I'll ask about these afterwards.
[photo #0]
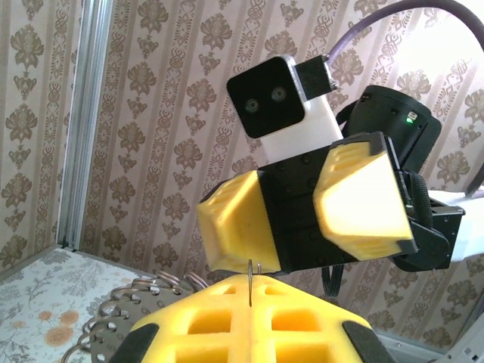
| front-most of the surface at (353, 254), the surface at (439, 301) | The surface at (353, 254). |
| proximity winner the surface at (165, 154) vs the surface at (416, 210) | The surface at (416, 210). |
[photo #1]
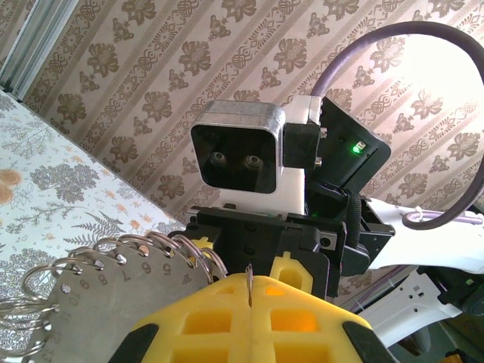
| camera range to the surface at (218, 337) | 60 millimetres. |
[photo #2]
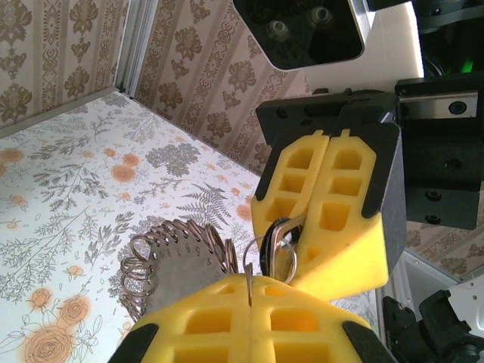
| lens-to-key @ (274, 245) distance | 92 millimetres. |
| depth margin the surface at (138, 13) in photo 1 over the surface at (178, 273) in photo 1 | 447 millimetres. |
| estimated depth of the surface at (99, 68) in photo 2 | 645 millimetres. |
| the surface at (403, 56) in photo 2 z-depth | 123 millimetres. |
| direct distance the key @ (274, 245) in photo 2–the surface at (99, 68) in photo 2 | 698 millimetres. |
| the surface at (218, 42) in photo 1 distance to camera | 589 millimetres. |
